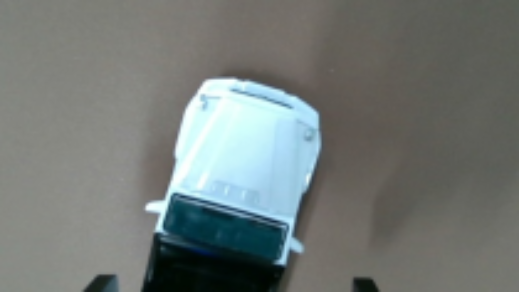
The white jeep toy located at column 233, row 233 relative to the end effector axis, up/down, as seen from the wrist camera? Up: 3.2 cm
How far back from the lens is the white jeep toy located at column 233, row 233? Approx. 13.2 cm
